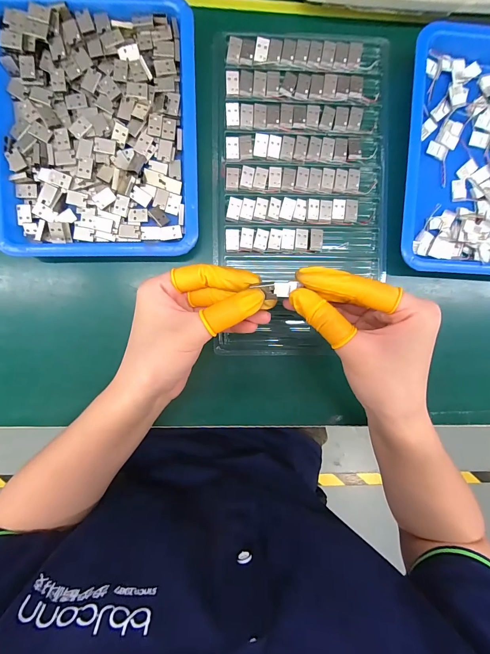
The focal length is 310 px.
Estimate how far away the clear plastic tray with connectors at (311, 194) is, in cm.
28.9
